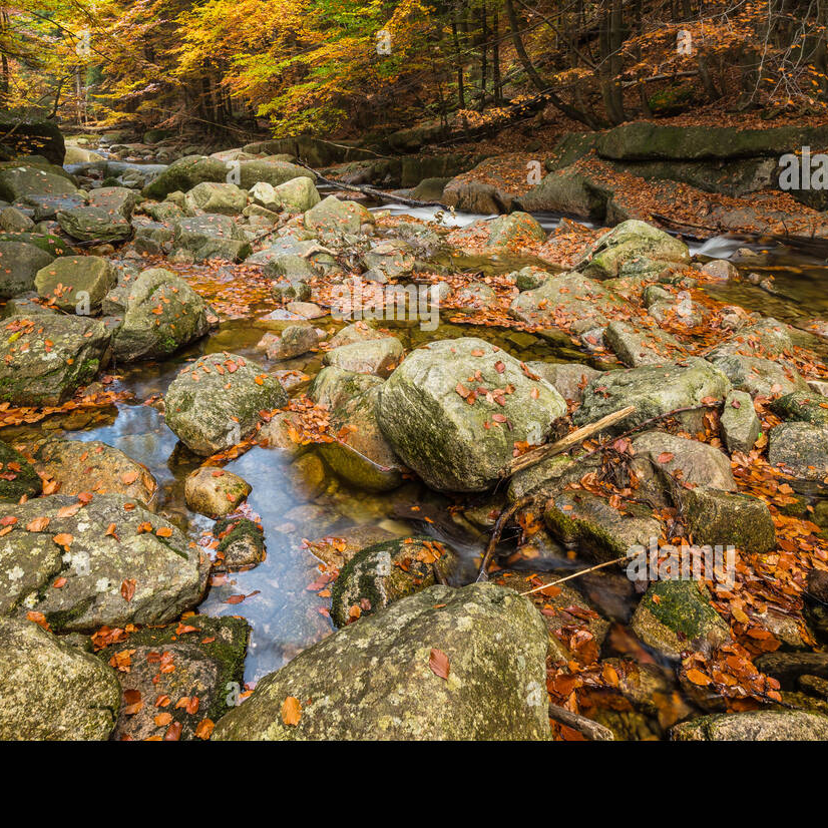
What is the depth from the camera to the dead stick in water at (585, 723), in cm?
285.0
